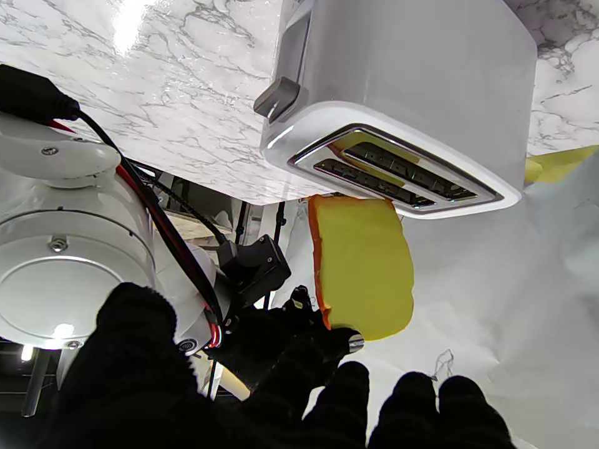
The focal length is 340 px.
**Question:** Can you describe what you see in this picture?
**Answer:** A dark gripper hand is near a yellow, bread-shaped slice with an orange edge, beside a white two-slot toaster, with white robot parts and black cables on the left.

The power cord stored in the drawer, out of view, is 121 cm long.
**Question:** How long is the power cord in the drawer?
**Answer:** 121 cm

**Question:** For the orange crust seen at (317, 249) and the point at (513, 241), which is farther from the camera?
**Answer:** point at (513, 241)

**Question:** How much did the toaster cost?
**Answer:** I can't tell from the photo.

